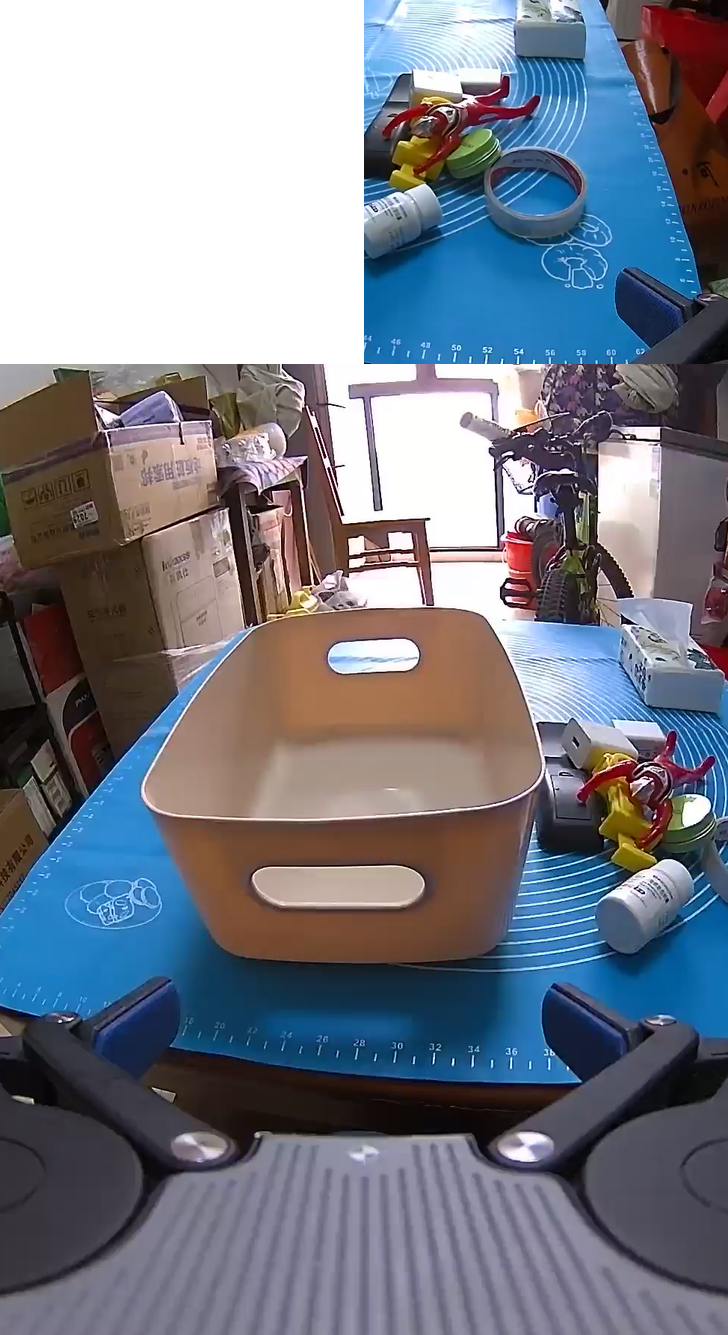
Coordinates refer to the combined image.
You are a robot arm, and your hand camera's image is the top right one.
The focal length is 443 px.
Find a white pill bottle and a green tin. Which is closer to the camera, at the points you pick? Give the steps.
White pill bottle: at (398, 220), depth ≈ 30.4 cm
Green tin: at (477, 150), depth ≈ 35.4 cm
Comparison: 30.4 < 35.4
Closer to the camera: white pill bottle
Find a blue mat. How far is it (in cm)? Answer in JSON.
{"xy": [472, 298], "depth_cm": 29.0}
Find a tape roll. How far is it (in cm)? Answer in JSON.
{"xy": [535, 200], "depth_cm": 35.9}
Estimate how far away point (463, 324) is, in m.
0.274
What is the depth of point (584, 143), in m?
0.413
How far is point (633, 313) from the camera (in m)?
0.118
